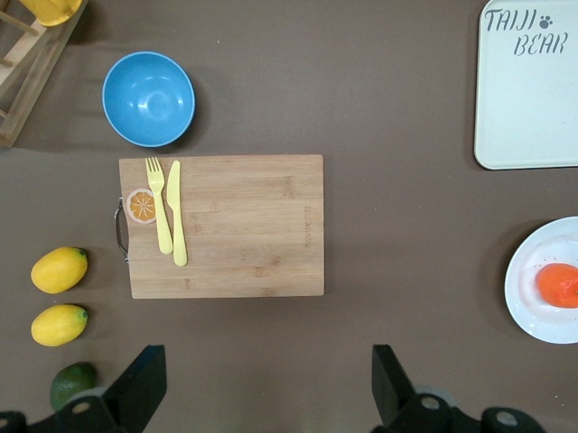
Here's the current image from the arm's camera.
For a two-finger grasp, how wide is the orange @ (139, 209) in centimetres? Tell me briefly.
Around 4 centimeters, I'd say.
Measure the straight-line distance from the orange @ (139, 209) to the plate @ (553, 244). Measure in centimetres. Tell me briefly.
70 centimeters or so.
